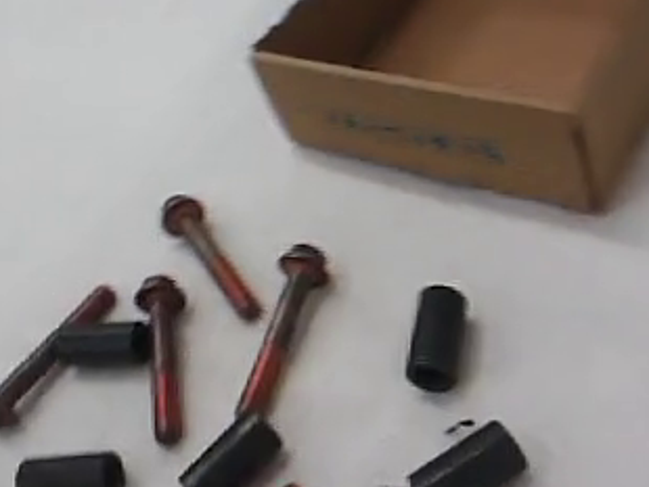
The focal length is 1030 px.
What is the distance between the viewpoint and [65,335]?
0.405 meters

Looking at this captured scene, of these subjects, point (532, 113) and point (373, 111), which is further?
point (373, 111)

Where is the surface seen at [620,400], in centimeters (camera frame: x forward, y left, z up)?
(31.7, -9.2, -4.9)

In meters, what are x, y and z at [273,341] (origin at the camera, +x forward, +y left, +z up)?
(0.370, 0.019, -0.036)

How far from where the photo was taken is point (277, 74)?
1.431 feet

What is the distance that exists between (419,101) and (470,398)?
113 mm

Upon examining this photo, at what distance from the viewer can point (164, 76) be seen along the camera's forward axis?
1.704 ft

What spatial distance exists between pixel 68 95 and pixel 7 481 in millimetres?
231

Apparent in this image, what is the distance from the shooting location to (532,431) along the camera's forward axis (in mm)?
320

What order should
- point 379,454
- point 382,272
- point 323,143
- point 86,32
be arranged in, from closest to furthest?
point 379,454 < point 382,272 < point 323,143 < point 86,32

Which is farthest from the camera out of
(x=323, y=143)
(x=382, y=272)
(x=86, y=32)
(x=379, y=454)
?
(x=86, y=32)

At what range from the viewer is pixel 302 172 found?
1.433ft

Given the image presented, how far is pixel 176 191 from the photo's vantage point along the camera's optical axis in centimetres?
45.6

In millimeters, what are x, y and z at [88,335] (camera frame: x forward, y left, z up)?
(399, 92, -36)

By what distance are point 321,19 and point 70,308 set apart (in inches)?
6.85

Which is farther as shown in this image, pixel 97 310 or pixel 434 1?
pixel 434 1

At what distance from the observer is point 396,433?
33.5cm

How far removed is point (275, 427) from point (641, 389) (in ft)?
0.402

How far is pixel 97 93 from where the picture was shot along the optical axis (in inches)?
20.84

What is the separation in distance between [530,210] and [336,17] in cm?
15.3

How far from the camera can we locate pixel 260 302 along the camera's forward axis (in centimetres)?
39.4

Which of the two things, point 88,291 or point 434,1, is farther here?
point 434,1

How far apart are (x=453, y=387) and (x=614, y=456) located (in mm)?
58
